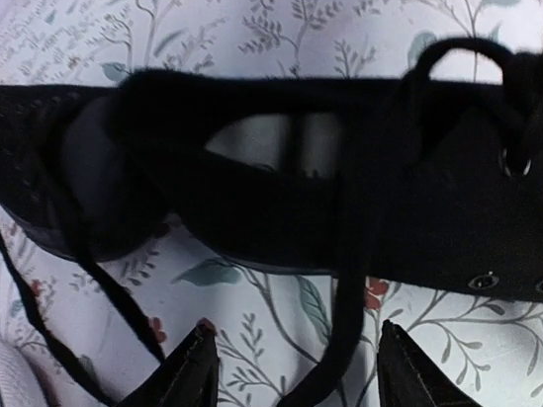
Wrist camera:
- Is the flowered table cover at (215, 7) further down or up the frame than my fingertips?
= up
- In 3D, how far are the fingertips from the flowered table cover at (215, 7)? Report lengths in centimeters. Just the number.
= 19.7
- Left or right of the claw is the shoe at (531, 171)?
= right
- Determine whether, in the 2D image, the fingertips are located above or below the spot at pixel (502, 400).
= above
